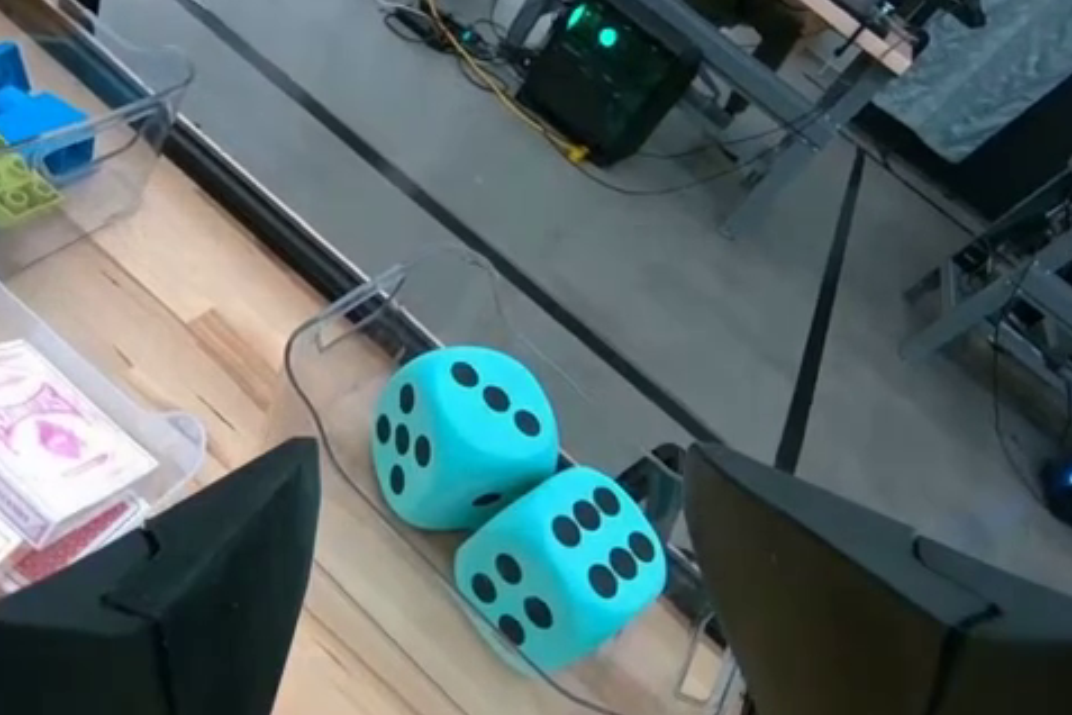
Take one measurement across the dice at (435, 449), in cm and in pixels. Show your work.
Actual size ≈ 11.0 cm
Endpoints: (380, 488), (536, 378)
Apparent size = √((536 − 380)² + (488 − 378)²) = 191 px
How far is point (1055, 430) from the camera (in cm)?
314.6
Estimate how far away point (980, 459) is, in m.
2.769
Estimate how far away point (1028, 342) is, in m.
2.978
